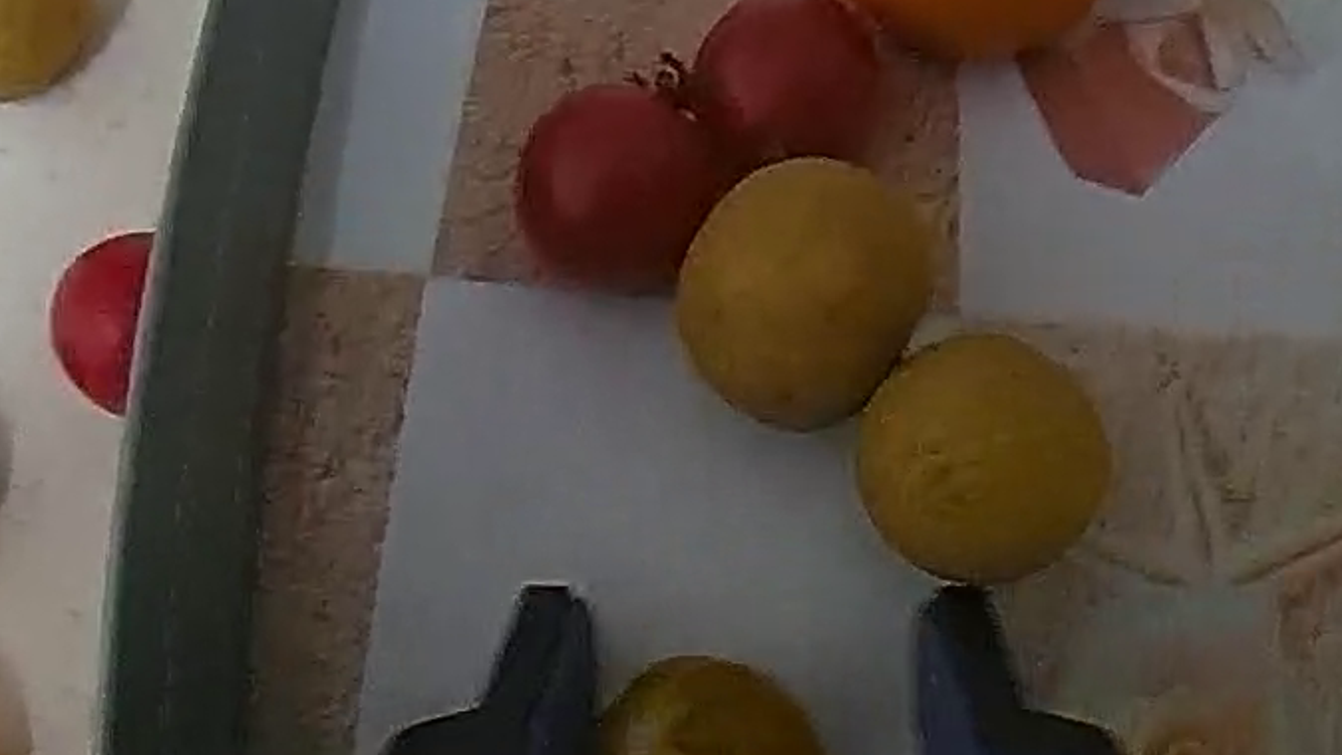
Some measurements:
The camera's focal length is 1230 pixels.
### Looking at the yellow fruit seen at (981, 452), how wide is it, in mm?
24

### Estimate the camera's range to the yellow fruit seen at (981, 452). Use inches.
4.5

